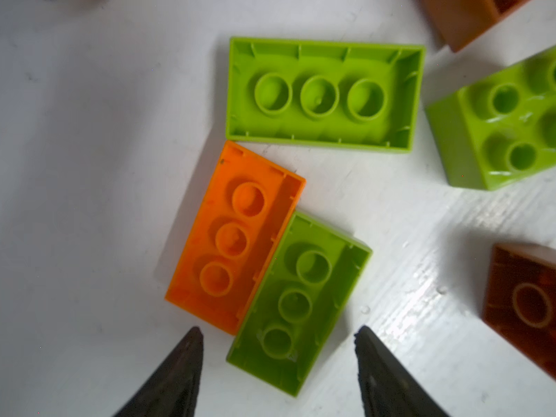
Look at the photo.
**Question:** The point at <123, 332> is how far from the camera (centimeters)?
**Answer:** ~11.4 centimeters

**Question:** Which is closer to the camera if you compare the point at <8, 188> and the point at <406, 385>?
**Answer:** The point at <406, 385>

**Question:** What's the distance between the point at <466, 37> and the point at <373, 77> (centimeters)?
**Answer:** ~2.8 centimeters

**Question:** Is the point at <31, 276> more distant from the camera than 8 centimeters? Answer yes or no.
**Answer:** Yes

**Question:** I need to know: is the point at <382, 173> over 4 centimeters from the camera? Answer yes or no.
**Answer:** Yes

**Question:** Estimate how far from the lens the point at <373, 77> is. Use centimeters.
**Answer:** ~8.1 centimeters

